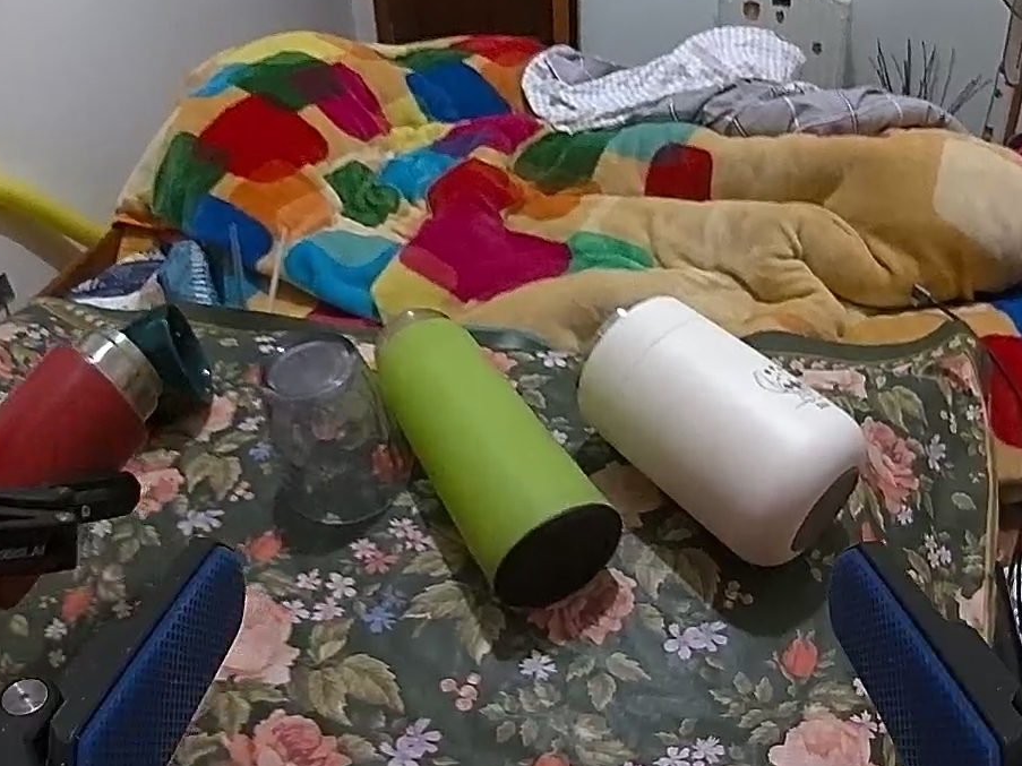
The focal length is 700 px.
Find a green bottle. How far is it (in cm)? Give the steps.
Position in the image: (496, 465)
Opposite edges: (435, 494), (539, 418)
Span in pixels = sqrt((539 - 435)^2 + (494 - 418)^2) = 129 px
Physical span: about 6.2 cm
Distance from the camera = focal length * physical span / span in pixels = 700 * 6.2 / 129 = 33.6 cm
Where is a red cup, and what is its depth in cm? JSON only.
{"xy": [60, 412], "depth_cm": 22.2}
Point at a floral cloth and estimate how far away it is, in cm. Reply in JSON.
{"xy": [552, 691], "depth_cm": 28.3}
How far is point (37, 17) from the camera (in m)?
1.170
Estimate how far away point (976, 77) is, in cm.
177.2
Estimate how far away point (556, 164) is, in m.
0.858
